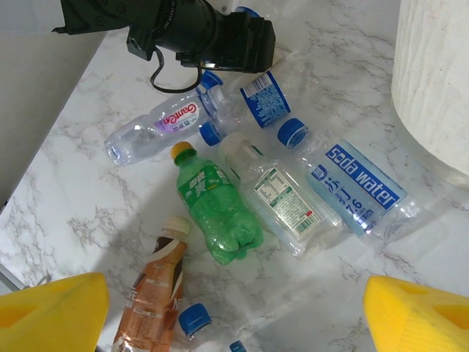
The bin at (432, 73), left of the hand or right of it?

right

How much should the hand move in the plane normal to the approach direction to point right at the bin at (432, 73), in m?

right by 0.130 m; up by 0.056 m

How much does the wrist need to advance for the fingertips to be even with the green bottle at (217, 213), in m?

0.191 m

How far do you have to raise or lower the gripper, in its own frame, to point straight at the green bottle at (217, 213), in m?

down by 0.089 m

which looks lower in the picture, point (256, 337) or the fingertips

point (256, 337)

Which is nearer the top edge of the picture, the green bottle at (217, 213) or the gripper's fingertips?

the green bottle at (217, 213)

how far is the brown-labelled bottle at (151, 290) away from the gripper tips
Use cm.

24.4 cm

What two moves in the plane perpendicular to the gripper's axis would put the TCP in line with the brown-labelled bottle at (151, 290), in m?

left by 0.091 m; down by 0.163 m

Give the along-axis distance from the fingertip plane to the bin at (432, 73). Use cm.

13.3 cm

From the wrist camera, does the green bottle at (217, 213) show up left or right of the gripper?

left

